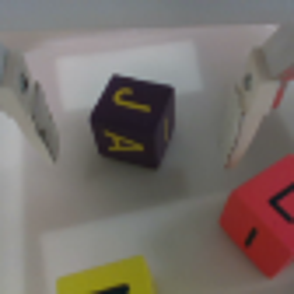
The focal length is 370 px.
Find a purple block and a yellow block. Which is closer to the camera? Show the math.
Purple block: pixel (138, 120), depth ≈ 17.7 cm
Yellow block: pixel (110, 281), depth ≈ 14.4 cm
Compare the depths: 14.4 < 17.7
Closer to the camera: yellow block
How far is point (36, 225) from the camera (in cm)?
18.8
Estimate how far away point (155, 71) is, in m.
0.248
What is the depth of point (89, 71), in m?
0.249
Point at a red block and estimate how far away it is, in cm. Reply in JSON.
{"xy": [264, 211], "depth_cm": 15.4}
